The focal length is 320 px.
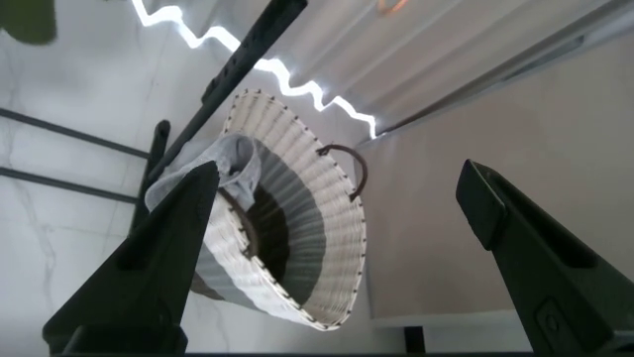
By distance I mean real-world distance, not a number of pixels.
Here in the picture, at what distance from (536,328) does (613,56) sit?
1.22 metres

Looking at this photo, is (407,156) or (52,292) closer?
(52,292)

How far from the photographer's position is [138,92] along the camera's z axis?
3.246ft

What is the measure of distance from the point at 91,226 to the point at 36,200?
0.426 feet

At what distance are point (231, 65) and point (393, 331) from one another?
1248 mm

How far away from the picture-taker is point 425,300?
1168 millimetres

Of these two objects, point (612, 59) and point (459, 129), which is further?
point (459, 129)

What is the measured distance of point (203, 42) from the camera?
1203 millimetres

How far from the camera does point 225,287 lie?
737 millimetres

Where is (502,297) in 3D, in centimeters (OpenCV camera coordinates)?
(58.8, 37.2, 99.5)

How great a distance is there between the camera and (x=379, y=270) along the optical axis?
4.357ft

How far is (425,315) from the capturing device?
1.16m

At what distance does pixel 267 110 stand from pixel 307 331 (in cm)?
76.7

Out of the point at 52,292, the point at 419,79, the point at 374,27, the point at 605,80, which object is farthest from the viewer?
the point at 419,79

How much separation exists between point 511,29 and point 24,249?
1.59 m

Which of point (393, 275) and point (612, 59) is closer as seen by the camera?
point (612, 59)

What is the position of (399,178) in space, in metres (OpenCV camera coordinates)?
(0.366, -0.003, 1.379)

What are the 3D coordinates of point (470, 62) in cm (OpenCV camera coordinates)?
(63.8, -47.3, 130.9)

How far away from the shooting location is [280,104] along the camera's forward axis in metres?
0.74

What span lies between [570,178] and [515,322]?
48.0 centimetres

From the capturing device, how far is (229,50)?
1270 millimetres

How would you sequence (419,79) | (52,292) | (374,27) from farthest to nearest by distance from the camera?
(419,79) > (374,27) > (52,292)

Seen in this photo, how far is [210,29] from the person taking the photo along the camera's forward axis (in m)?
1.18
